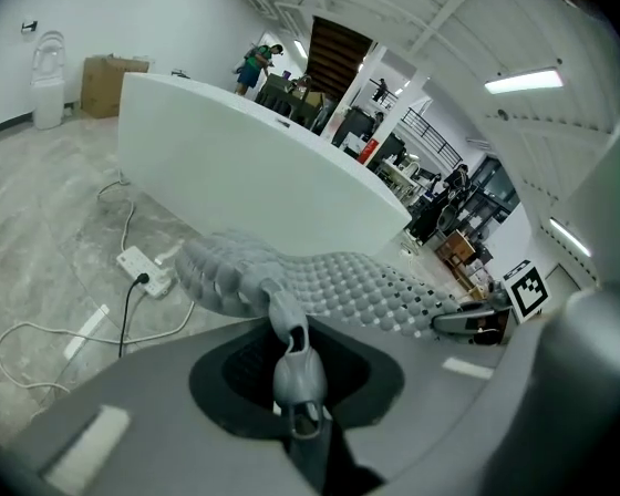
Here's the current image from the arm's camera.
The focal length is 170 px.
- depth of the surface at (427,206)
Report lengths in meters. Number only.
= 2.7
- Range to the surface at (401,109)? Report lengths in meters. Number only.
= 2.2
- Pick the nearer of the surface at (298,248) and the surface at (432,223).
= surface at (298,248)
